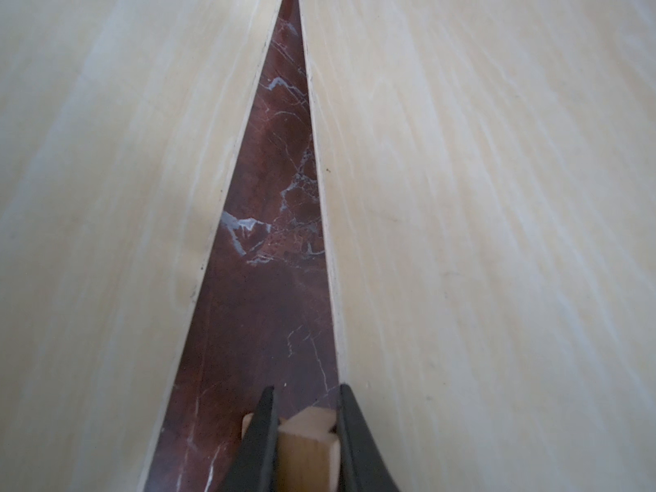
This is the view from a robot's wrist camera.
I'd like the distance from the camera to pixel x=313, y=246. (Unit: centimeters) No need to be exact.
Looks like 17 centimeters.
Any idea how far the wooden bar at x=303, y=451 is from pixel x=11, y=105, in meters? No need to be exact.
I get 0.12 meters.
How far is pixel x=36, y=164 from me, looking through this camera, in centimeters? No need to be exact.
7 centimeters.
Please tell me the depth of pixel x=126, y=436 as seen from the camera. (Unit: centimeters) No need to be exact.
About 8 centimeters.
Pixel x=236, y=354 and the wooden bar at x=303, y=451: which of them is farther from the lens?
Pixel x=236, y=354 is more distant.
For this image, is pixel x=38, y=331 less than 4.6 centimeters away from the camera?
Nope.
